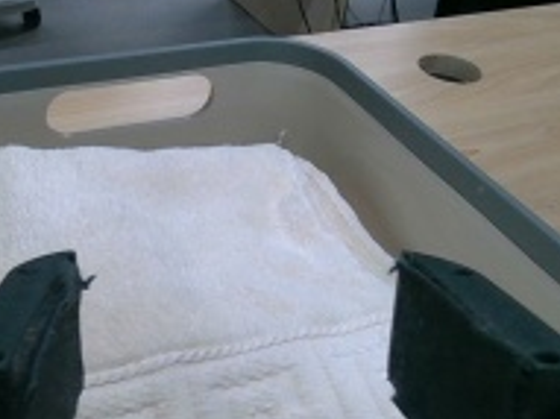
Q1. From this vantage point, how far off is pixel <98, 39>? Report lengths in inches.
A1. 70.4 inches

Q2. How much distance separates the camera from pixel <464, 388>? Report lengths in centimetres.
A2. 8.5 centimetres

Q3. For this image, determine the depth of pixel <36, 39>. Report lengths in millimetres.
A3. 1751 millimetres

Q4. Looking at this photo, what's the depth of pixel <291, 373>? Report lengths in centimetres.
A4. 20.2 centimetres

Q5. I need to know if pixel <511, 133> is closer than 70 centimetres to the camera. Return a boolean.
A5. True

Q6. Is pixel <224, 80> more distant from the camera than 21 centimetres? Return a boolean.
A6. True

